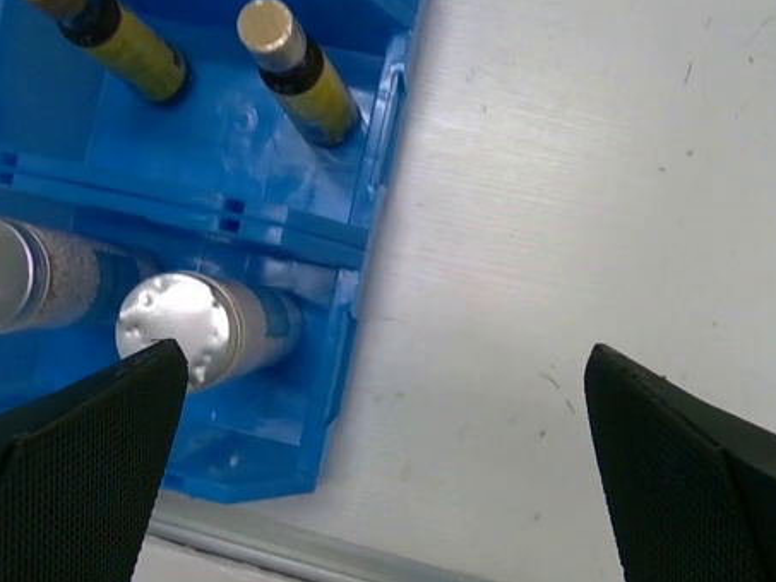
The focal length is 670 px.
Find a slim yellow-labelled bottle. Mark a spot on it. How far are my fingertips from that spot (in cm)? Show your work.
Where the fingertips would meet: at (383, 355), depth ~ 14.9 cm
Slim yellow-labelled bottle: at (89, 14), depth ~ 36.4 cm
Ahead = object depth - fingertip depth = 36.4 - 14.9 = 21.5 cm
Right of the fingertips ~ -17.0 cm
Down from the fingertips ~ -16.2 cm
Total distance = sqrt(ahead**2 + right**2 + down**2) = sqrt(21.5**2 + (-17.0)**2 + (-16.2)**2) = 31.8 cm
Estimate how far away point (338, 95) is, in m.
0.411
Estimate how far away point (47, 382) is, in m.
0.478
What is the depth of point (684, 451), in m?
0.094
